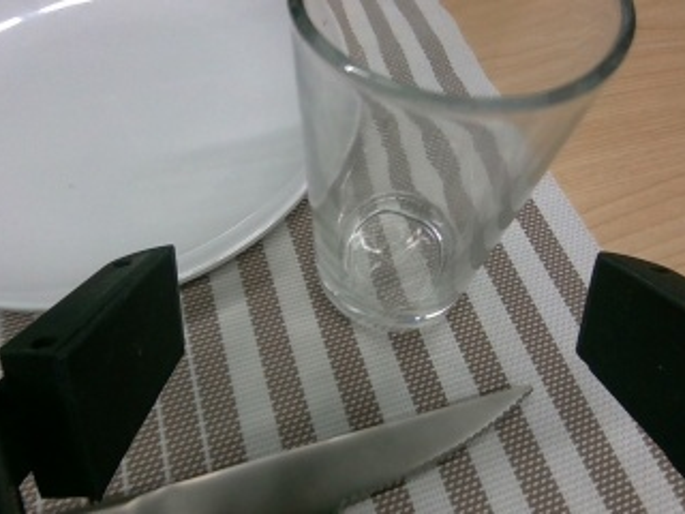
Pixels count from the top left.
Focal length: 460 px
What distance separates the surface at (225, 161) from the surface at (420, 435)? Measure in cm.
about 13.1 centimetres
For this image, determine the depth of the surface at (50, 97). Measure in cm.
about 20.8 centimetres
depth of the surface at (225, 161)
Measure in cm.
about 19.4 centimetres
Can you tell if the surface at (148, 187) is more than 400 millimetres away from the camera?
no
